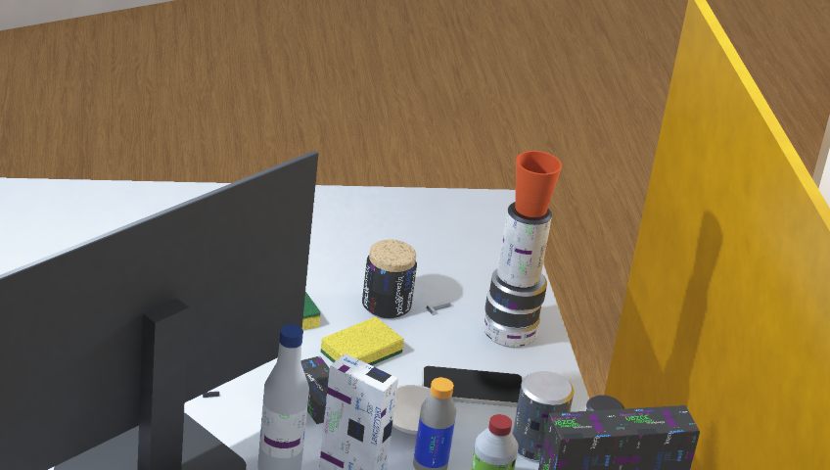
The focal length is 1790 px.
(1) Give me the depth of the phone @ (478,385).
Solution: 8.7 ft
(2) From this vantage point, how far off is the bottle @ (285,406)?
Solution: 7.7 ft
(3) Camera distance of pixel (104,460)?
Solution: 7.9 ft
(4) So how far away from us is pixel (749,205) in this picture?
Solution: 8.8 ft
